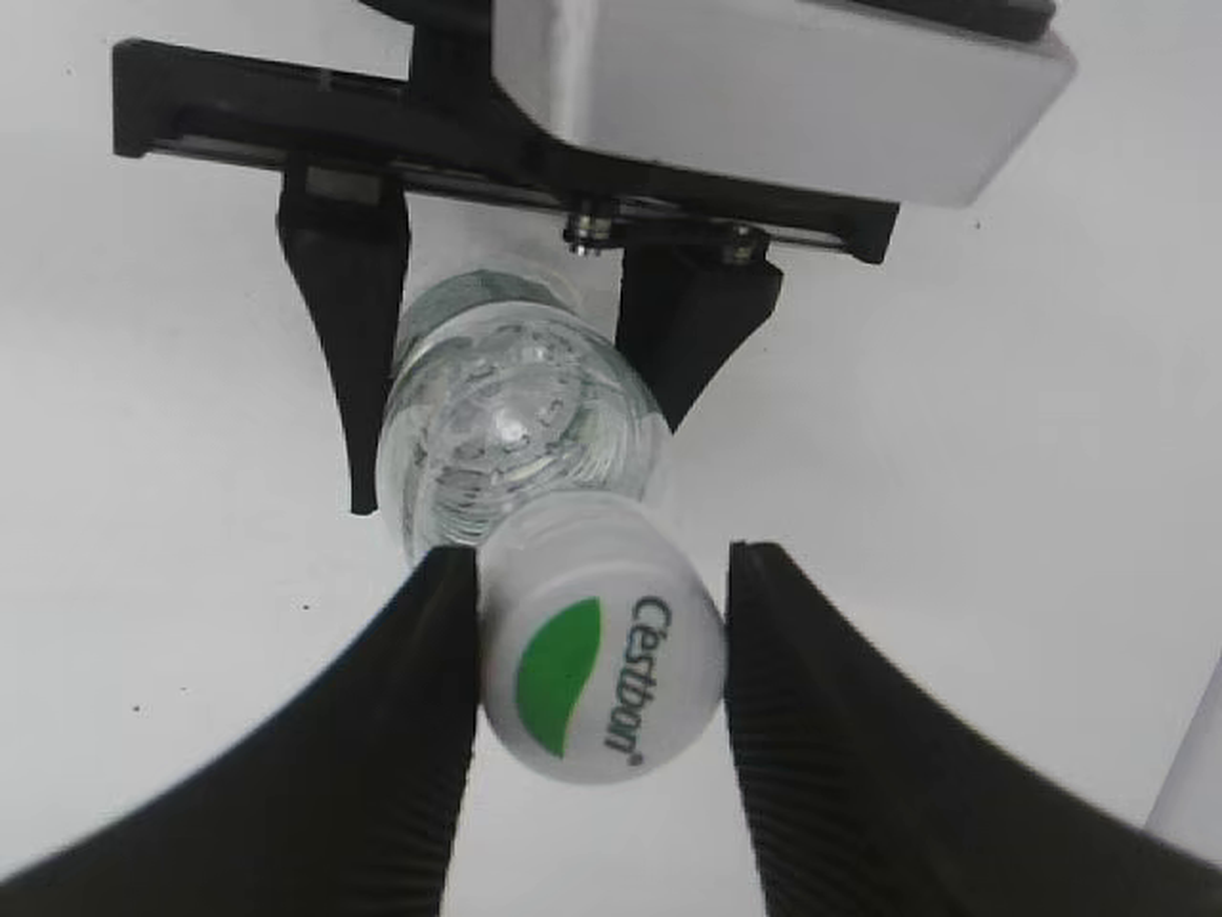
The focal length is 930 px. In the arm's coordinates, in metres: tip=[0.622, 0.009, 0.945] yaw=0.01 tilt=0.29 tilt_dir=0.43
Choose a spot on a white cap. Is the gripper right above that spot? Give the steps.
White cap: pixel (602, 660)
Spot straight below the gripper: (606, 620)
Error right in the image ≈ -0.003 m
Error up in the image ≈ 0.001 m
Image right, in the arm's axes = (cos(yaw), sin(yaw)) = (cos(0.01), sin(0.01)) = (1.000, 0.010)
Image up, in the arm's axes = (-sin(yaw), cos(yaw)) = (-0.010, 1.000)
Move = error right × image right + error up × image up = -0.003 × (1.000, 0.010) + 0.001 × (-0.010, 1.000) = (-0.003, 0.001) m
New position = tip + move = (0.622, 0.009) + (-0.003, 0.001) = (0.619, 0.010) m
Length of the move = √((-0.003)² + 0.001²) = 0.003 m
Lined up (within 0.02 m)? 0.003 < 0.02, so yes
